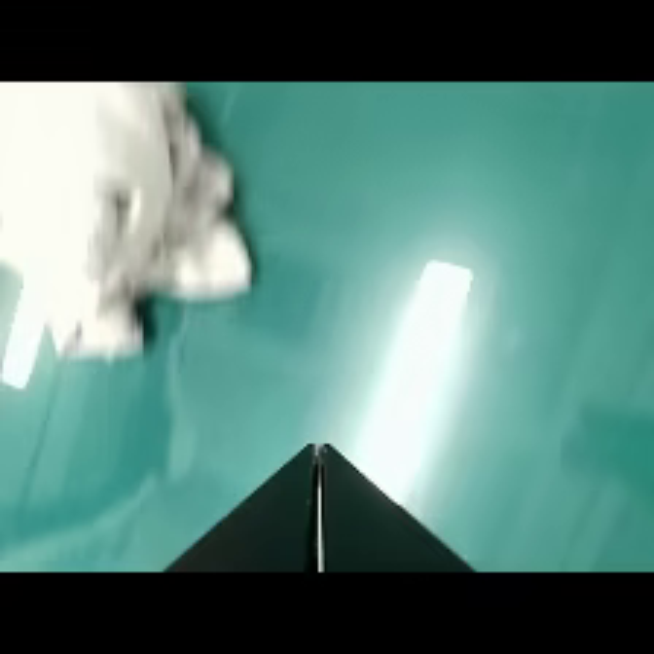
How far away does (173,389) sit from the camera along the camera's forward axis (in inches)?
19.71

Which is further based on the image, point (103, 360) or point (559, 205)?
point (103, 360)

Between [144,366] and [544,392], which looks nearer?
[544,392]

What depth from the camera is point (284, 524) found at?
0.394ft

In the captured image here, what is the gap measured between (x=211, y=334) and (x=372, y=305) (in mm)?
125

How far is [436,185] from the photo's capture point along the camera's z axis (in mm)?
417

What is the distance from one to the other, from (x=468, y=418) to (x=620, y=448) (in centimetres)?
8.1

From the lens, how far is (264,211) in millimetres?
477

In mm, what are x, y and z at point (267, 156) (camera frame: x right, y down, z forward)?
(-12, -150, 485)

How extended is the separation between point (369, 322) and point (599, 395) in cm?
14.1

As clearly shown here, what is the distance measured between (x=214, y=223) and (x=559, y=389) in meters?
0.251

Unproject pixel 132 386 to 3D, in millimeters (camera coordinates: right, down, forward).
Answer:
(-117, 18, 521)

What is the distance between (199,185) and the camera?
0.468 meters

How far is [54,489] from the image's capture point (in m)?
0.564

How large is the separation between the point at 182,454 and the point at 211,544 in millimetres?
390

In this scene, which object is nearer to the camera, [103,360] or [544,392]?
[544,392]

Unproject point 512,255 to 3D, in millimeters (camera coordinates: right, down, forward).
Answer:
(133, -63, 391)

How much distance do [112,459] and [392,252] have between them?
0.273 metres

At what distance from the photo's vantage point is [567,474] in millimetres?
365

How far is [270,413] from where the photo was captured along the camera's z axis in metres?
0.460

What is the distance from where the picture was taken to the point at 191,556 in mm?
109
